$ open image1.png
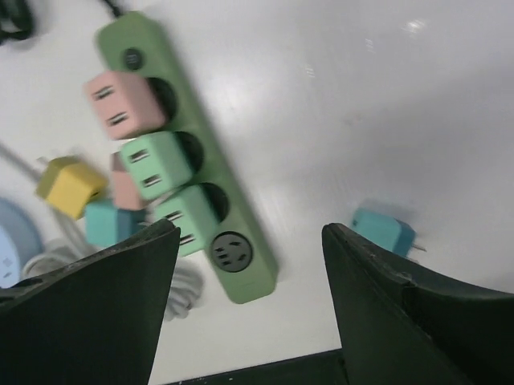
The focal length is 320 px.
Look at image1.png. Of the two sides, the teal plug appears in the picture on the right.
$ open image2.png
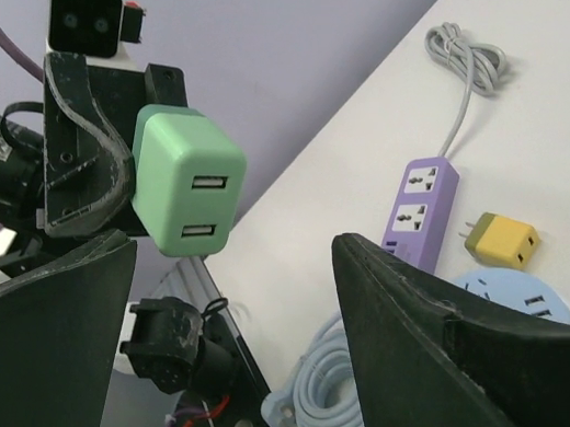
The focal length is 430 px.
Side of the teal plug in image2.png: left.
